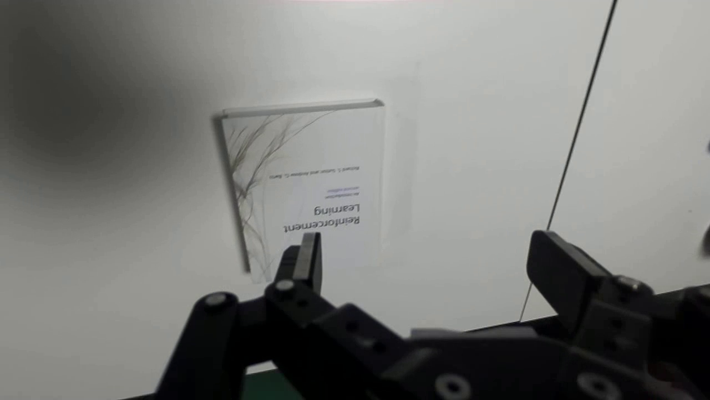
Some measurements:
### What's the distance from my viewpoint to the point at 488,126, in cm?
Around 52.4 centimetres.

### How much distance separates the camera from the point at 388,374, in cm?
Around 7.3 centimetres.

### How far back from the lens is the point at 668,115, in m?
Around 0.588 metres.

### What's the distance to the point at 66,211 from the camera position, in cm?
Around 45.1 centimetres.

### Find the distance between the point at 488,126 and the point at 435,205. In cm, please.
Around 13.4 centimetres.

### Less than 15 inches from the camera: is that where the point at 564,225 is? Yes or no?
No.

